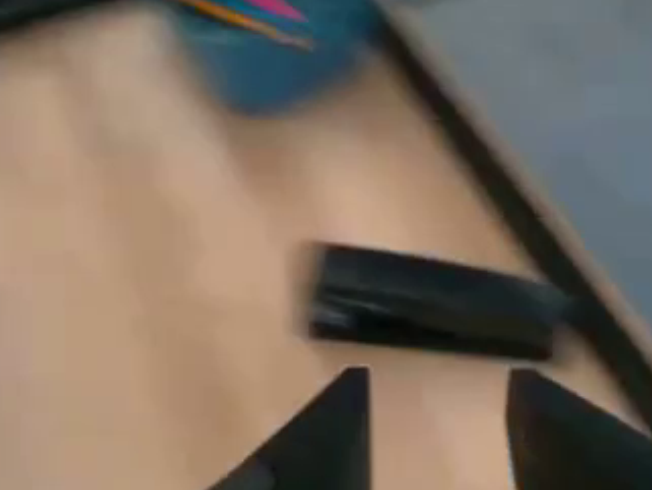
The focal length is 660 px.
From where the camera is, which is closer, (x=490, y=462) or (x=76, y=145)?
(x=490, y=462)

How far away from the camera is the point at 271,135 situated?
1.612ft

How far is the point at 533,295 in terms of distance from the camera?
1.137 feet

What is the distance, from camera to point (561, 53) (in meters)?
1.755

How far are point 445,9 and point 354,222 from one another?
165.7 cm

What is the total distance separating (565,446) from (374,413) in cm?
29.2

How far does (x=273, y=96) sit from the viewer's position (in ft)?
1.627

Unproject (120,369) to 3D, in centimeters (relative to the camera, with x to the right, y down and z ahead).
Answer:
(-12.0, 7.4, 39.6)

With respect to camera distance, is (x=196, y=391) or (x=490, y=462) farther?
(x=196, y=391)

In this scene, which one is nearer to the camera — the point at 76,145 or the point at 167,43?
the point at 76,145

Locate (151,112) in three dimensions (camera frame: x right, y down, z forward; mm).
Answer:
(-130, -99, 518)

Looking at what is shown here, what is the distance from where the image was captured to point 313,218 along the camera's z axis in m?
0.444

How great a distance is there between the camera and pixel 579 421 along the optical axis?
0.261ft

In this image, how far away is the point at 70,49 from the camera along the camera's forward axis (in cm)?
57.1

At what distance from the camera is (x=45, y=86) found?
1.797 feet

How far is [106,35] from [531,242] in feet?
1.290

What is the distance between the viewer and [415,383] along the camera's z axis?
36.9 centimetres

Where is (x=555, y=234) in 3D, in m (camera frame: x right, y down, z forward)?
(0.142, -0.006, 0.396)

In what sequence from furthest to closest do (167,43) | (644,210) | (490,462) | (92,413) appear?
(644,210), (167,43), (92,413), (490,462)

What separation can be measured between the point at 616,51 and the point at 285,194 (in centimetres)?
159.3

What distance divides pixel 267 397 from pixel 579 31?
174.3 centimetres

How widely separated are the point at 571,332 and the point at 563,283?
1.18 inches

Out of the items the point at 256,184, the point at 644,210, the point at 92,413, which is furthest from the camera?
the point at 644,210
